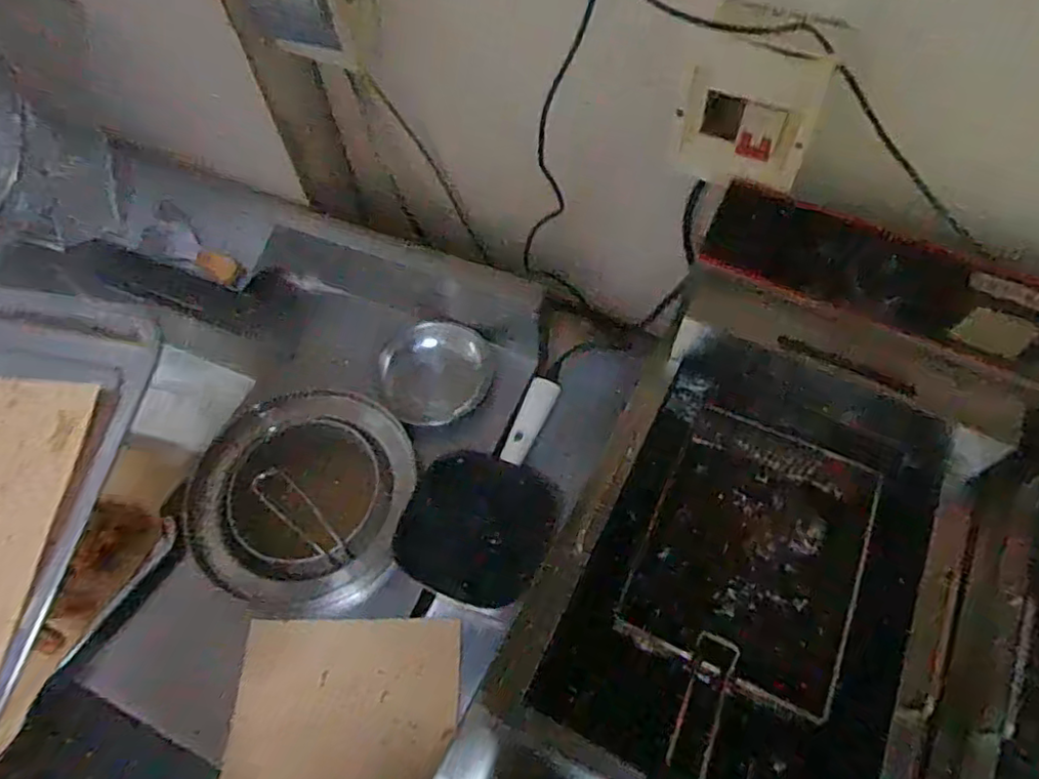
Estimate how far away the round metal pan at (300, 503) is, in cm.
86.8
